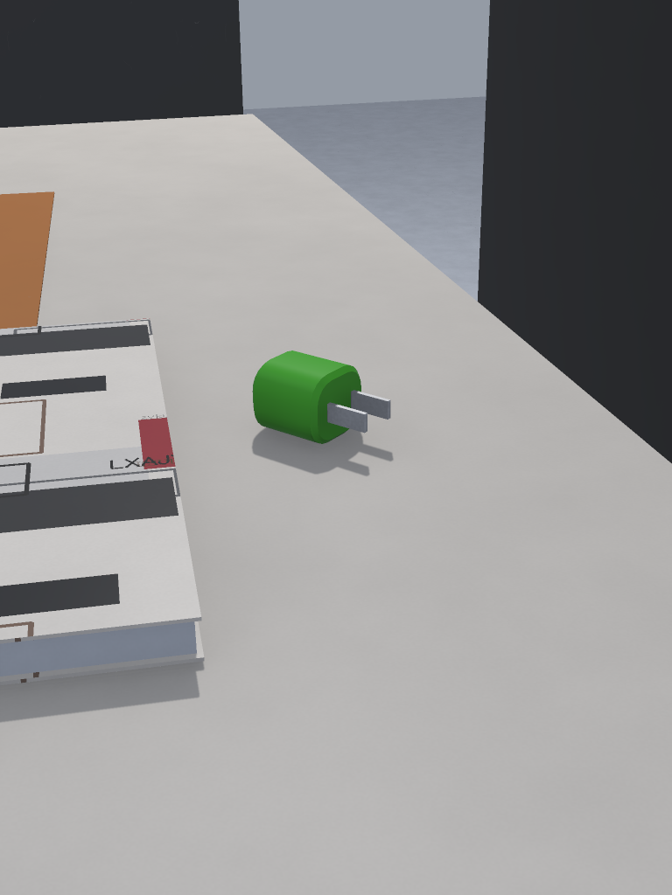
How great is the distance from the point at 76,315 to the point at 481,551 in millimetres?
249

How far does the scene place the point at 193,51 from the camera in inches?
40.19

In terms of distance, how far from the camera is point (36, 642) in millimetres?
270

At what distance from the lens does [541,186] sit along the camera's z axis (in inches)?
36.28

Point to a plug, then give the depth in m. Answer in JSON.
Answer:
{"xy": [313, 398], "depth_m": 0.376}

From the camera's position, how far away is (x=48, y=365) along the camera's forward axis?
41.8 cm

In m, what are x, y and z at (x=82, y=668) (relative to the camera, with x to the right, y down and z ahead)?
(-0.058, 0.050, 0.275)

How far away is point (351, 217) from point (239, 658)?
1.350 feet

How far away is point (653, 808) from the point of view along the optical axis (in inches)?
9.24

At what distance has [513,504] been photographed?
1.147ft

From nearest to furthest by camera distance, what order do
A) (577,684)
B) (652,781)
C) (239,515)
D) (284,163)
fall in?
(652,781) < (577,684) < (239,515) < (284,163)

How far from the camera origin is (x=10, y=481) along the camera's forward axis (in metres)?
0.337

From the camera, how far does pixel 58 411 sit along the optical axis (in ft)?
1.253

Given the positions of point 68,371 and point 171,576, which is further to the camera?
point 68,371

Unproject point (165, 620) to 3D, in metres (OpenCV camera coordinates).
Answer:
(-0.038, 0.039, 0.273)

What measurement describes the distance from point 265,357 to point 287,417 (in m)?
0.082

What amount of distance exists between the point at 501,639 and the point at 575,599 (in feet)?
0.089

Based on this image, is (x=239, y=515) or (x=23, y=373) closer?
(x=239, y=515)
